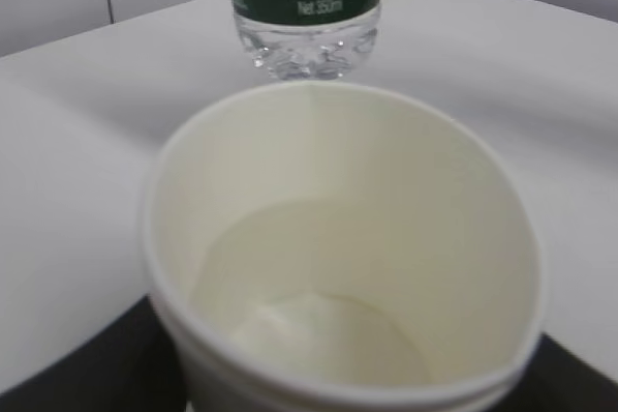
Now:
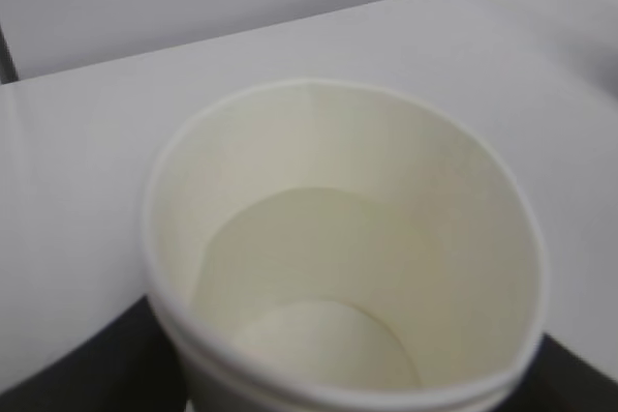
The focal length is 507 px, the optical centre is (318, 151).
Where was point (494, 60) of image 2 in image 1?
[27, 142]
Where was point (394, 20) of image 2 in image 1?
out of view
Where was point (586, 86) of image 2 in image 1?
[130, 154]
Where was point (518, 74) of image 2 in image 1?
[51, 154]
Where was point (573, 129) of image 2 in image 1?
[84, 217]
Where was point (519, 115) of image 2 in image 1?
[21, 213]
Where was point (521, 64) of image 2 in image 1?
[62, 141]
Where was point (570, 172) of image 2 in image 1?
[51, 280]
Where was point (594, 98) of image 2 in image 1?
[132, 169]
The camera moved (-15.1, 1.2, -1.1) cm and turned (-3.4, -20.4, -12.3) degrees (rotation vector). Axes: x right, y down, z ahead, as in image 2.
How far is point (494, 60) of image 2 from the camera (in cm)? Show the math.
Match in image 1: (27, 142)
Lens distortion: small
With the camera's turn undone = (27, 142) rotated by (3.4, 20.4, 12.3) degrees = (242, 78)
Disparity in x = 242 - 494 = -252 px
Pixels from centre = 242 - 318 = -76 px
Depth = (focal length * move right - pixels from centre * move ahead) / disparity = (507 * (-15.1) - (-76) * (-1.1)) / (-252) = (-7655.7 - 83.6) / (-252) = -7739.3 / (-252) = 30.7 cm
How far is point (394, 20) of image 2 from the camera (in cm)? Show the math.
Match in image 1: out of view, so can't triangulate
Depth ≈ 34.4 cm
